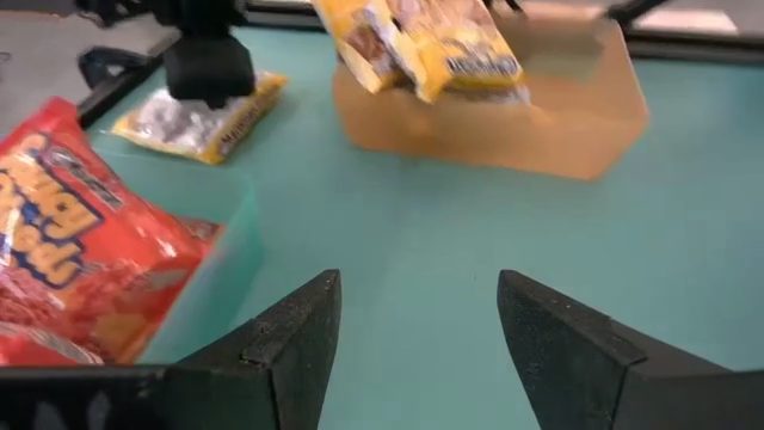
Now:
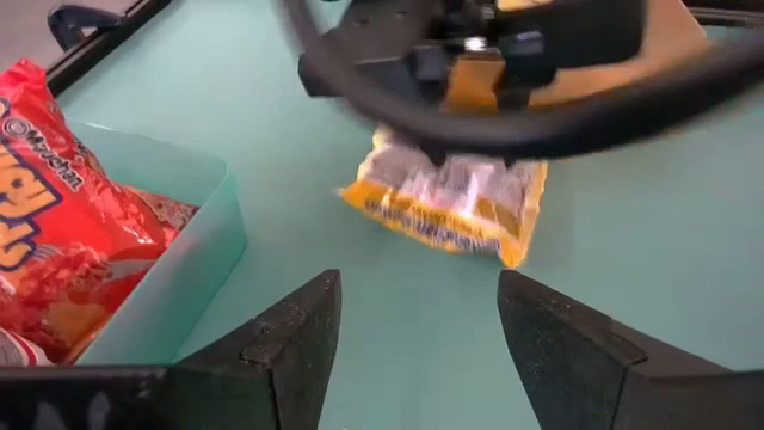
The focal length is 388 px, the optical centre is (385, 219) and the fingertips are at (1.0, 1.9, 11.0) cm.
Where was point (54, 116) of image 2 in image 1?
[88, 146]
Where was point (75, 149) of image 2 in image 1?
[111, 175]
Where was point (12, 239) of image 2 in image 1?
[60, 258]
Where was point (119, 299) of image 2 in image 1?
[161, 309]
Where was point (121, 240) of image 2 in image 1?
[160, 254]
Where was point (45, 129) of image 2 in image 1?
[83, 158]
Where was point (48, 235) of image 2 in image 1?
[93, 253]
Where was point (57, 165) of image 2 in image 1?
[98, 188]
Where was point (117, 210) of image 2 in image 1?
[154, 227]
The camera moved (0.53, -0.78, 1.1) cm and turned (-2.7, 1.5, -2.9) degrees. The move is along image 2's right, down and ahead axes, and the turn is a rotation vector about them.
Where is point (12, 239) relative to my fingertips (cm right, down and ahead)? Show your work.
In image 1: (60, 258)
Lens distortion: small
Without the rotation = (60, 258) rotated by (2.7, -1.5, 2.9) degrees = (42, 223)
Shift in x = 42 - 12 = 30 px
Pixels from centre = 42 - 385 = -343 px
Depth = (focal length × move right - pixels from centre × move ahead) / shift = (388 × 0.53 - (-343) × 1.1) / 30 = (205.64 - (-377.3)) / 30 = 582.94 / 30 = 19.4 cm
Right of the camera ≈ -18.9 cm
Down from the camera ≈ 1.0 cm
From the fingertips = (right, down, depth) - fingertips = (-18.9, 1.0, 19.4) - (1.0, 1.9, 11.0) = (-19.9, -0.9, 8.4) cm
Would the fingertips close on that exact spot? no
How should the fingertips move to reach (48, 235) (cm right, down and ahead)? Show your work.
In image 1: (93, 253)
Lens distortion: small
Without the rotation = (93, 253) rotated by (2.7, -1.5, 2.9) degrees = (77, 220)
Shift in x = 77 - 48 = 29 px
Pixels from centre = 77 - 385 = -308 px
Depth = (focal length × move right - pixels from centre × move ahead) / shift = (388 × 0.53 - (-308) × 1.1) / 29 = (205.64 - (-338.8)) / 29 = 544.44 / 29 = 18.8 cm
Right of the camera ≈ -16.6 cm
Down from the camera ≈ 0.8 cm
From the fingertips = (right, down, depth) - fingertips = (-16.6, 0.8, 18.8) - (1.0, 1.9, 11.0) = (-17.6, -1.1, 7.8) cm
Would the fingertips close on that exact spot? no
